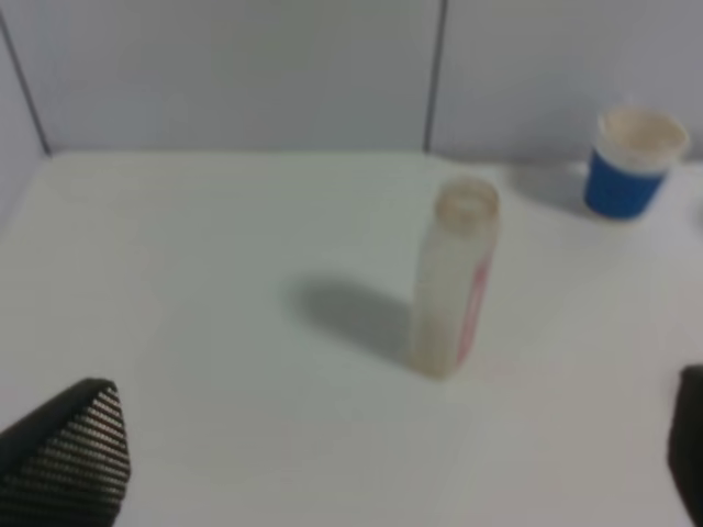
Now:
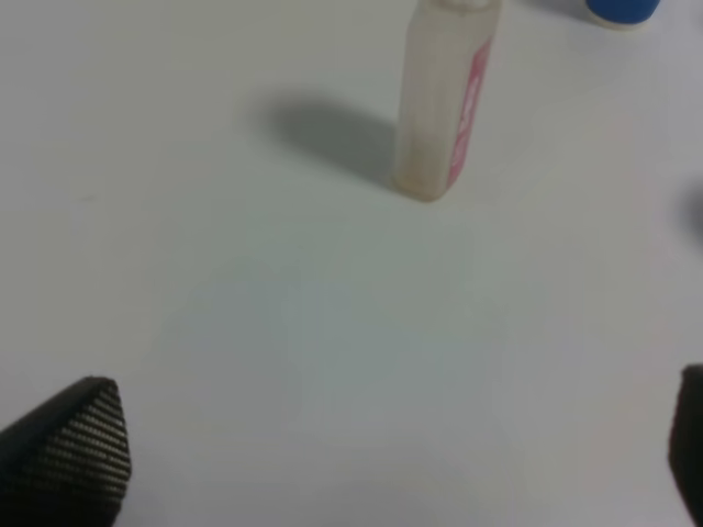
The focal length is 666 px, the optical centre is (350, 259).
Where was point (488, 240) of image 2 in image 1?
[491, 421]
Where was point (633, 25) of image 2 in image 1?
[628, 221]
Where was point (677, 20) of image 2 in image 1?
[669, 216]
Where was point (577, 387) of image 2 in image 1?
out of view
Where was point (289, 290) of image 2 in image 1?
[310, 460]
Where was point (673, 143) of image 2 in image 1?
[663, 334]
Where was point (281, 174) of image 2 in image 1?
[309, 347]
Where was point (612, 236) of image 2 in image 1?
[605, 423]
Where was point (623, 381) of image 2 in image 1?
out of view
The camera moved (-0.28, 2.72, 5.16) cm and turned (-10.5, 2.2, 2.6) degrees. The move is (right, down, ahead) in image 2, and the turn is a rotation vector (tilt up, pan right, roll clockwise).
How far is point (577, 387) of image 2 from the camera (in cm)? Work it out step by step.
Same point in image 1: out of view, so can't triangulate
Depth ≈ 29.4 cm
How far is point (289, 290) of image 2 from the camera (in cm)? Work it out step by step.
Same point in image 1: (310, 460)
Lens distortion: small
Corrected for the turn = (310, 460) rotated by (10.5, -2.2, -2.6) degrees = (292, 335)
Parallax in y = 335 - 290 = 45 px
Pixels from centre = 335 - 259 = 76 px
Depth = (focal length · move down - pixels from centre · move ahead) / parallax = (666 · 2.72 - 76 · 5.16) / 45 = (1811.52 - 392.16) / 45 = 1419.36 / 45 = 31.5 cm
